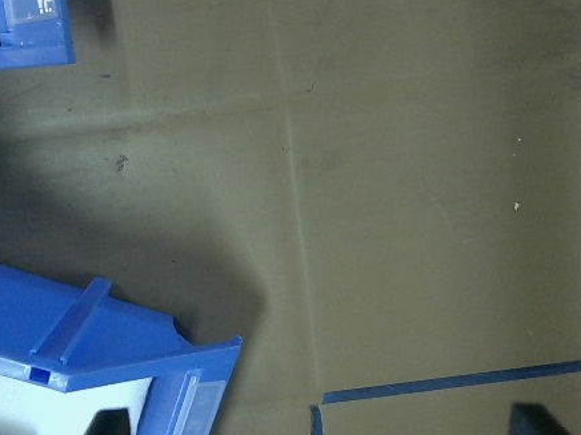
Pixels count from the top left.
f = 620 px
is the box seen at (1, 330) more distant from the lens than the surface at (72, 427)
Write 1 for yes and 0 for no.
0
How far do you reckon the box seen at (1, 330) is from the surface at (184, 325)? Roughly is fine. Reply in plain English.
The distance from the box seen at (1, 330) to the surface at (184, 325) is 146 millimetres.
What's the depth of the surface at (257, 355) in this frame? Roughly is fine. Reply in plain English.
The surface at (257, 355) lies at roughly 481 millimetres from the camera.
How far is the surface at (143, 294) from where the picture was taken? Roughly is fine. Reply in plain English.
From the look of it, the surface at (143, 294) is 463 millimetres from the camera.
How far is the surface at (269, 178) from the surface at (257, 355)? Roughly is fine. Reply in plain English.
As the crow flies, the surface at (269, 178) to the surface at (257, 355) is 140 millimetres.
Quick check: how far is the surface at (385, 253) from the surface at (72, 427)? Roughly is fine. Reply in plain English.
The straight-line distance between the surface at (385, 253) and the surface at (72, 427) is 274 millimetres.
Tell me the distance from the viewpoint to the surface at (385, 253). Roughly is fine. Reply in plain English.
In camera coordinates, the surface at (385, 253) has a depth of 464 millimetres.
